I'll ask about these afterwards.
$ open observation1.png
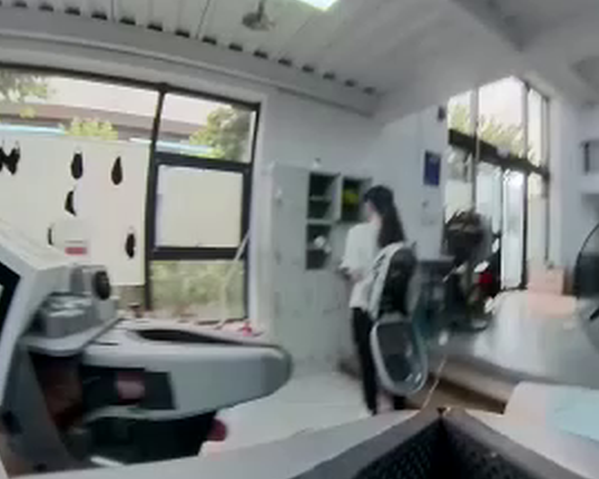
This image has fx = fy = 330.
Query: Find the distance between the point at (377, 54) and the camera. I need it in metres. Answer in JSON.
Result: {"answer_m": 2.78}
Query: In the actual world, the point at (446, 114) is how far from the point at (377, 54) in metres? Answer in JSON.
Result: {"answer_m": 1.73}
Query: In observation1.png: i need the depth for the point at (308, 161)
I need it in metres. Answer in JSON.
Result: {"answer_m": 3.43}
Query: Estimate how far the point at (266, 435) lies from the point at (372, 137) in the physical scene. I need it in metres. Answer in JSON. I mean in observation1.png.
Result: {"answer_m": 3.05}
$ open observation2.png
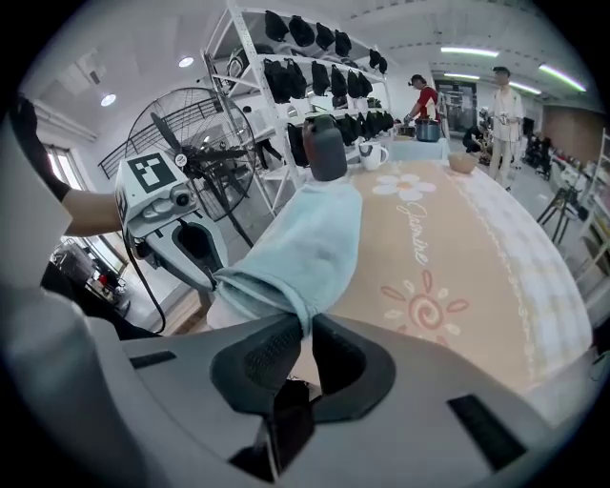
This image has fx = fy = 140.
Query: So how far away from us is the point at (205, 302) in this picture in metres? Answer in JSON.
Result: {"answer_m": 1.04}
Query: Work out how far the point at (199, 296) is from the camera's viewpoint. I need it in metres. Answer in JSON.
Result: {"answer_m": 1.01}
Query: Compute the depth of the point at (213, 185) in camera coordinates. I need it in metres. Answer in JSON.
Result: {"answer_m": 0.76}
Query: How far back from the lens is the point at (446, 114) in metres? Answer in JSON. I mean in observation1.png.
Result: {"answer_m": 3.99}
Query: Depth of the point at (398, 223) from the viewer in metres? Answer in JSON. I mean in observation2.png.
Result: {"answer_m": 0.25}
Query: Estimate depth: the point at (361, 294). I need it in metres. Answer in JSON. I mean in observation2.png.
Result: {"answer_m": 0.18}
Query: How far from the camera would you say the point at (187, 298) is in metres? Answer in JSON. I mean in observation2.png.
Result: {"answer_m": 1.03}
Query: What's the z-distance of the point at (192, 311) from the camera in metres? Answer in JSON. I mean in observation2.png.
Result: {"answer_m": 0.91}
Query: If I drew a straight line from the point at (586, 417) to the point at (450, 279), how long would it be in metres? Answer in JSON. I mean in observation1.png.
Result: {"answer_m": 3.42}
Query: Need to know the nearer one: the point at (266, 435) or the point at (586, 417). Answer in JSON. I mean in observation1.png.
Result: {"answer": "point at (586, 417)"}
